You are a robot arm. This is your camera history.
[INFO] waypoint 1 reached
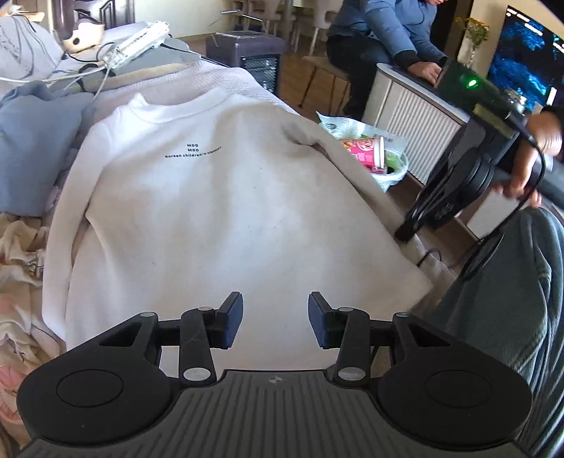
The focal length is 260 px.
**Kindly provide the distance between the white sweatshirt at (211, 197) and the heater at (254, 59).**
834 millimeters

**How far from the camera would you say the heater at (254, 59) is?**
829 millimeters

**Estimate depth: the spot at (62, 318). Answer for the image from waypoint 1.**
149 millimeters

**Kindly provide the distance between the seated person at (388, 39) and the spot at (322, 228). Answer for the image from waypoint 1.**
796 millimeters

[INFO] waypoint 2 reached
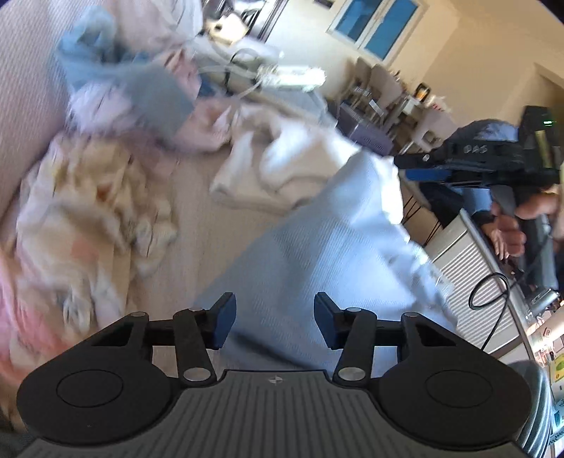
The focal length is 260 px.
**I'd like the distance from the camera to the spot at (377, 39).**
2631 millimeters

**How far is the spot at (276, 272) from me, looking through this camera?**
221 millimeters

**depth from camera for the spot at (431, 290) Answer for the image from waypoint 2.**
325 millimeters

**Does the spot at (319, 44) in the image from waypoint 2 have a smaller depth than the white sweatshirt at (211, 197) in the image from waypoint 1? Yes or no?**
no

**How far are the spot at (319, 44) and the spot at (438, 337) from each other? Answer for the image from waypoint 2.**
3583 millimeters

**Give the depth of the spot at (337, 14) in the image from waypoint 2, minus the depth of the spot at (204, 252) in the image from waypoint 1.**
2118 millimeters

